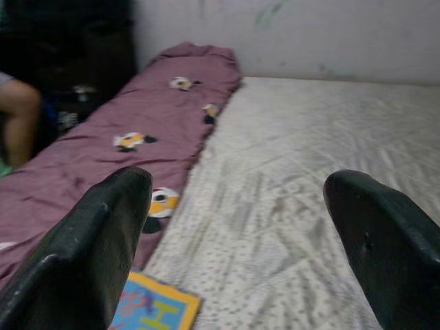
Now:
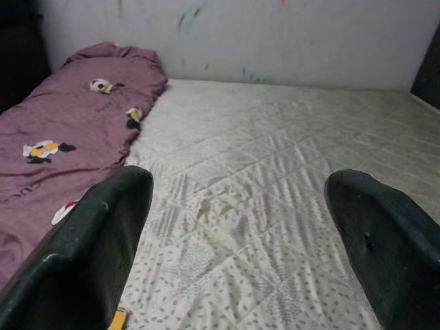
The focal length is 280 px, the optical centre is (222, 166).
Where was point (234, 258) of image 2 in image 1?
[310, 261]
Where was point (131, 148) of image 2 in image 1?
[207, 142]
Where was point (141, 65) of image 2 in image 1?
[218, 63]
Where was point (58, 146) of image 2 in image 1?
[143, 138]
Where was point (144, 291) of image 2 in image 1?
[217, 280]
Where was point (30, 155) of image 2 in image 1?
[120, 144]
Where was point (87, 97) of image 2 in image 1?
[168, 93]
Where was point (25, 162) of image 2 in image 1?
[116, 151]
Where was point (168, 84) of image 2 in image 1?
[242, 81]
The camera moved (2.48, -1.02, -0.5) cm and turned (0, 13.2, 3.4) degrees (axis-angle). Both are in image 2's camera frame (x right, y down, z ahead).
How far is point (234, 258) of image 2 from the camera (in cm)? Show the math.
In image 1: (310, 261)
Lens distortion: small
Without the rotation = (310, 261) rotated by (0, -13.2, -3.4) degrees = (248, 253)
Parallax in x = 248 − 234 = 14 px
Pixels from centre = 248 − 222 = 26 px
Depth = (focal length × move right − pixels from centre × move ahead) / parallax = (280 × 2.48 − 26 × (-0.5)) / 14 = (694.4 − (-13)) / 14 = 707.4 / 14 = 50.5 cm
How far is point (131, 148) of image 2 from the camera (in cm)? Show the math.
In image 1: (207, 142)
Lens distortion: small
Without the rotation = (207, 142) rotated by (0, -13.2, -3.4) degrees = (139, 144)
Parallax in x = 139 − 131 = 8 px, too small to triangulate
Depth by eye ≈ 82.0 cm
